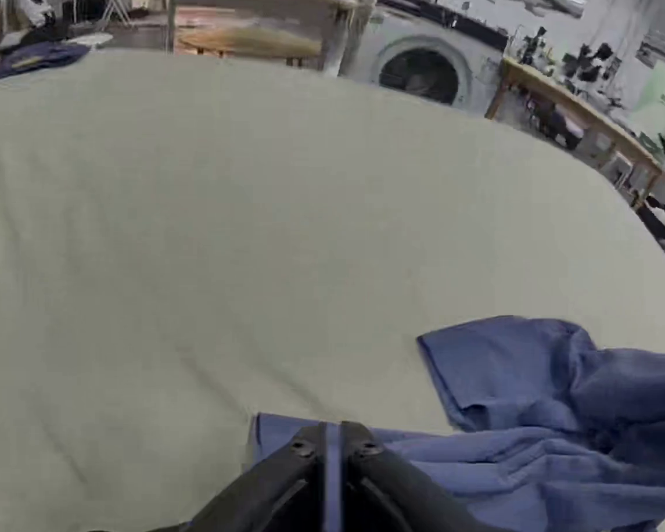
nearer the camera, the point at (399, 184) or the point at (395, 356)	The point at (395, 356)
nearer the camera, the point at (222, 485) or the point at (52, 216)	The point at (222, 485)
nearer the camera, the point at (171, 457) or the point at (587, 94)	The point at (171, 457)
